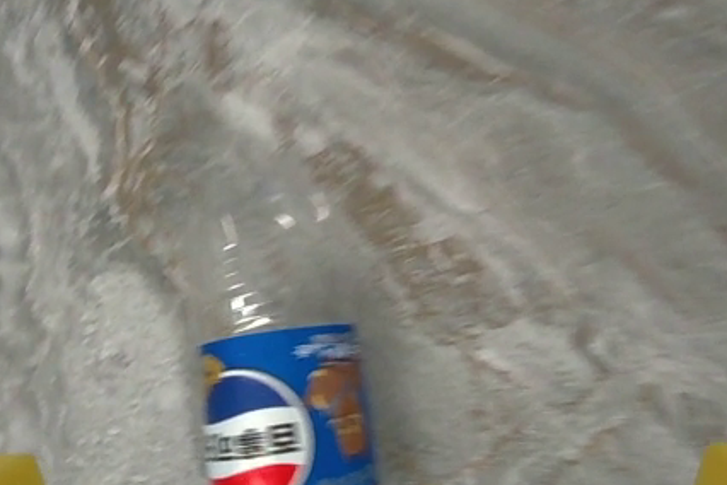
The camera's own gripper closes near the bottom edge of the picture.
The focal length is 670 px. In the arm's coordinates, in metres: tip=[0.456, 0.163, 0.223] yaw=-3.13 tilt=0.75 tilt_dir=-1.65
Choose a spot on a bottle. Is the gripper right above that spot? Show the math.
Bottle: at (287, 432)
Going straight down, the gripper lands at: (337, 454)
Offset right in the image ≈ -0.018 m
Offset up in the image ≈ 0.008 m
Image right, in the arm's axes = (cos(yaw), sin(yaw)) = (cos(-3.13), sin(-3.13)) = (-1.000, -0.012)
Image up, in the arm's axes = (-sin(yaw), cos(yaw)) = (0.012, -1.000)
Move = offset right · image right + offset up · image up = -0.018 · (-1.000, -0.012) + 0.008 · (0.012, -1.000) = (0.018, -0.008) m
Target = tip + move = (0.456, 0.163) + (0.018, -0.008) = (0.474, 0.155) m
Distance to move = √(0.018² + (-0.008)²) = 0.01970 m
Lined up (within 0.02 m)? 0.01970 < 0.02, so yes
